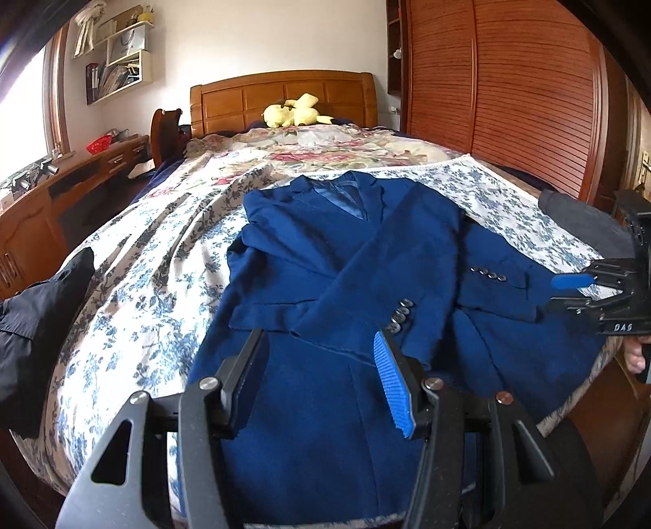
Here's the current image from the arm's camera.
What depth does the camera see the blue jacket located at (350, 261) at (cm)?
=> Somewhere near 32.7 cm.
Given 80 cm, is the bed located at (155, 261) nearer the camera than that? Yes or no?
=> Yes.
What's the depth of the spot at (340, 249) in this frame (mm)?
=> I'd say 353 mm.
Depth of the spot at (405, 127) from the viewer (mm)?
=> Around 1553 mm.
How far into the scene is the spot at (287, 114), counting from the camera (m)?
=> Maybe 1.462 m.
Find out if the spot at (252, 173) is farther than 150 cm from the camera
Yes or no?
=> No.
